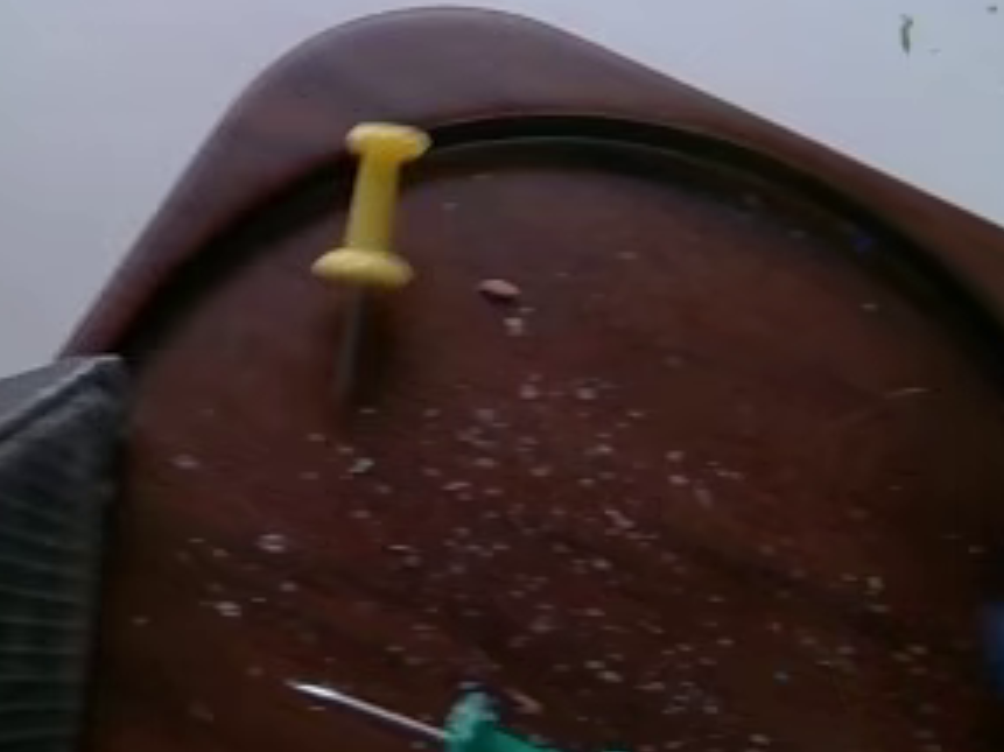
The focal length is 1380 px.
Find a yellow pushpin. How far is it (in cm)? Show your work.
Position in the image: (369, 267)
Opposite edges: (340, 356), (400, 126)
Size in pixels = √((400 - 340)² + (356 - 126)²) = 238 px
Actual size ≈ 1.9 cm
Depth = focal length × actual size / size in pixels = 1380 × 1.9 / 238 = 11.0 cm
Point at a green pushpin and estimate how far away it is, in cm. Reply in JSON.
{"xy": [477, 743], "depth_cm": 9.4}
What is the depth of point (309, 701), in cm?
10.2
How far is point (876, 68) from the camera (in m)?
0.13
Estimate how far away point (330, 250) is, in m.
0.11
